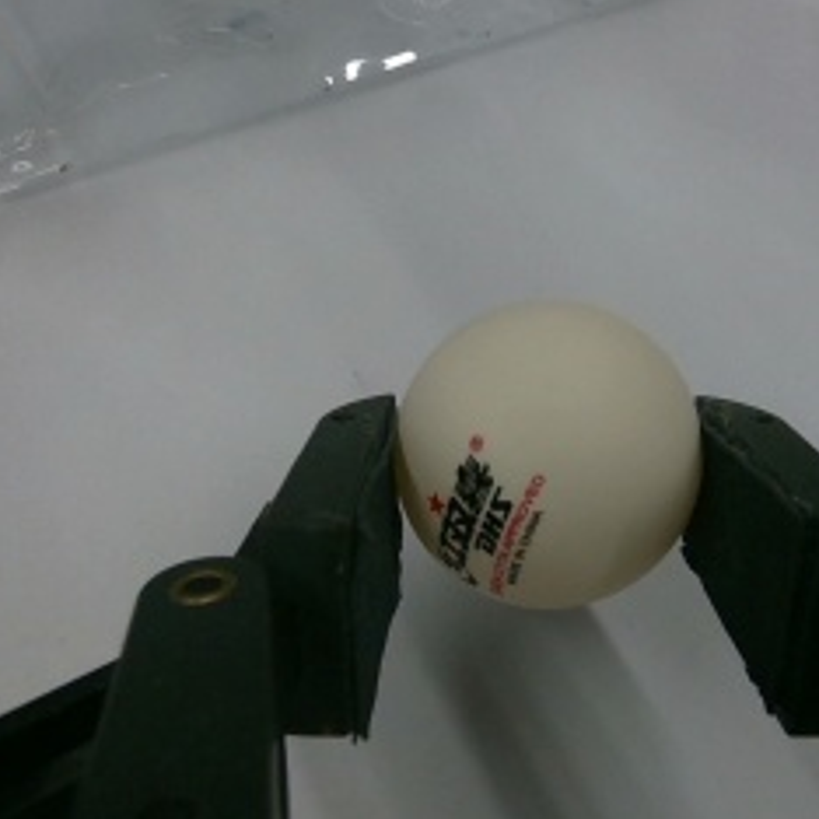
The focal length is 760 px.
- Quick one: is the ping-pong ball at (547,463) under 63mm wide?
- yes
